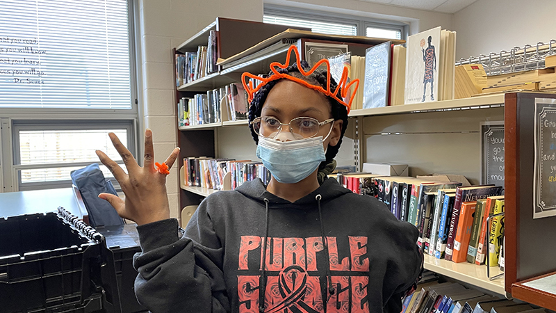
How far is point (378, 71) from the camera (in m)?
1.505
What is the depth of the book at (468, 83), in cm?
124.9
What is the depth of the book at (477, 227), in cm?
123.8
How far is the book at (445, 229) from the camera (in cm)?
130.3
